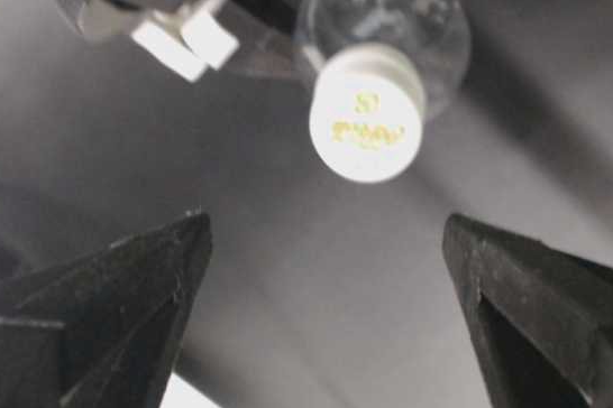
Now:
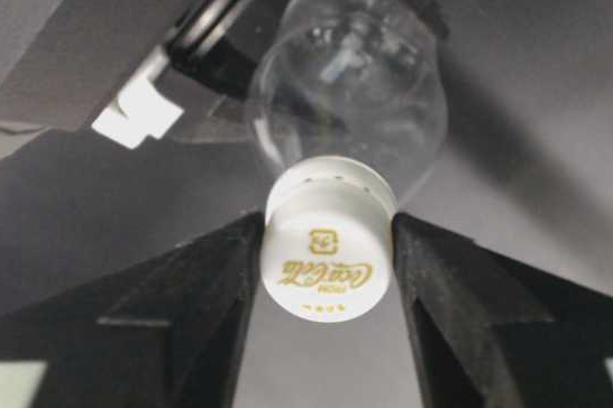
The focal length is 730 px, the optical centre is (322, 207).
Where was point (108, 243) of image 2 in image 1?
[153, 194]
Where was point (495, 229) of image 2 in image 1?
[513, 184]
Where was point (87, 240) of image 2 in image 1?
[133, 191]
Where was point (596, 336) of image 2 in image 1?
on the gripper
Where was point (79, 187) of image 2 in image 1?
[129, 139]
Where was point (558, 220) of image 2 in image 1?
[573, 176]
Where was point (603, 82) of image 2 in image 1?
out of view
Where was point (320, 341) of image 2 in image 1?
[346, 294]
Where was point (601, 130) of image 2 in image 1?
out of view
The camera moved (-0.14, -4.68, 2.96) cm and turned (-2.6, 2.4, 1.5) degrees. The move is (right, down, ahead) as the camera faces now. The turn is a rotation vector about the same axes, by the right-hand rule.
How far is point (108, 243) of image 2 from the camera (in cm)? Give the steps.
Match in image 1: (153, 194)
Lens distortion: small
Corrected for the turn = (153, 194) rotated by (2.6, -2.4, -1.5) degrees = (119, 165)
Parallax in y = 165 - 243 = -78 px
Pixels from centre = 165 - 207 = -42 px
Depth = (focal length * move down - pixels from centre * move ahead) / parallax = (730 * (-4.68) - (-42) * 2.96) / (-78) = (-3416.4 - (-124.32)) / (-78) = -3292.08 / (-78) = 42.2 cm
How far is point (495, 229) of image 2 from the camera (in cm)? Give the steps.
Match in image 1: (513, 184)
Lens distortion: small
Corrected for the turn = (513, 184) rotated by (2.6, -2.4, -1.5) degrees = (480, 147)
Parallax in y = 147 - 229 = -82 px
Pixels from centre = 147 - 207 = -60 px
Depth = (focal length * move down - pixels from centre * move ahead) / parallax = (730 * (-4.68) - (-60) * 2.96) / (-82) = (-3416.4 - (-177.6)) / (-82) = -3238.8 / (-82) = 39.5 cm
